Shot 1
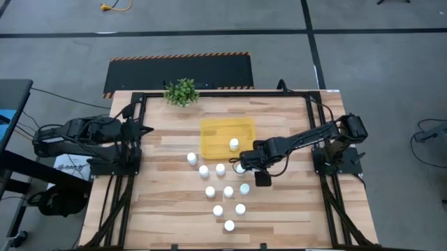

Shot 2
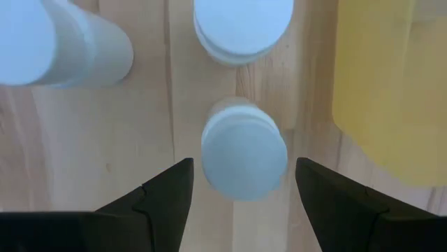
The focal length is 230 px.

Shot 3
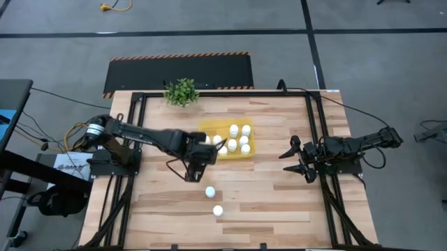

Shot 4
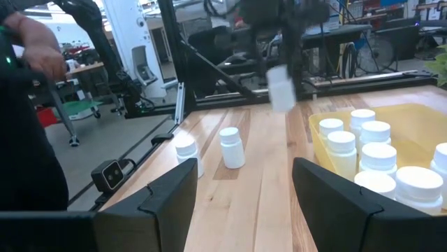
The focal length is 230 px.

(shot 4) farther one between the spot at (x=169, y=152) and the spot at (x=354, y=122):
The spot at (x=169, y=152)
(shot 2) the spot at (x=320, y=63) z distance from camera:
15.3 cm
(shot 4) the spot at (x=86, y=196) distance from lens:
173.3 cm
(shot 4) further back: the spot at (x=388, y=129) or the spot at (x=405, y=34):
The spot at (x=405, y=34)
